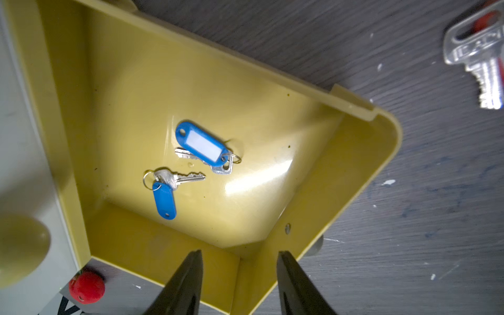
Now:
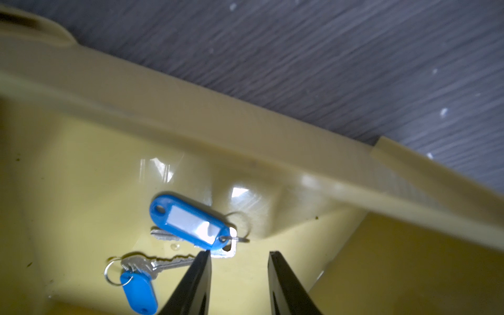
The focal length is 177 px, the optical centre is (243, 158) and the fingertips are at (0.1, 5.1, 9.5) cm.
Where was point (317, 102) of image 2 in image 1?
[290, 56]
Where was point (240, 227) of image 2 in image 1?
[236, 151]
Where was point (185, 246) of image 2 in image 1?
[197, 165]
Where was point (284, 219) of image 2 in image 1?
[266, 145]
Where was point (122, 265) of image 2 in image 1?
[154, 176]
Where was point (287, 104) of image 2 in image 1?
[270, 57]
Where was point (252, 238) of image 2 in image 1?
[244, 160]
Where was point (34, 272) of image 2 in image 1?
[98, 176]
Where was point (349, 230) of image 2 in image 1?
[313, 158]
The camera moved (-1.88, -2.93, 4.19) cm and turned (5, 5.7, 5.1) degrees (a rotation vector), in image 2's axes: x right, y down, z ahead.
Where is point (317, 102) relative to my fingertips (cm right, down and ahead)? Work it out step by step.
In image 1: (290, 56)
Lens distortion: small
Without the rotation = (290, 56) rotated by (-5, -5.7, -5.1) degrees = (262, 75)
Shift in x = 262 − 317 = -55 px
Pixels from centre = 262 − 243 = 19 px
Depth = (focal length × move right − pixels from centre × move ahead) ÷ shift = (177 × (-1.88) − 19 × 4.19) ÷ (-55) = (-332.76 − 79.61) ÷ (-55) = -412.37 ÷ (-55) = 7.5 cm
Right of the camera ≈ 3.1 cm
Down from the camera ≈ -2.2 cm
From the fingertips = (right, down, depth) − fingertips = (3.1, -2.2, 7.5) − (0.1, 5.1, 9.5) = (3.0, -7.3, -2.0) cm
Would the fingertips close on that exact spot? no
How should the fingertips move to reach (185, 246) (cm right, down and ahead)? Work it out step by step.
In image 1: (197, 165)
Lens distortion: small, but non-square pixels can throw off triangulation
Estimated depth ≈ 11.6 cm
Right of the camera ≈ -3.9 cm
Down from the camera ≈ 5.4 cm
From the fingertips = (right, down, depth) − fingertips = (-3.9, 5.4, 11.6) − (0.1, 5.1, 9.5) = (-4.0, 0.3, 2.1) cm
Would the fingertips close on that exact spot? no
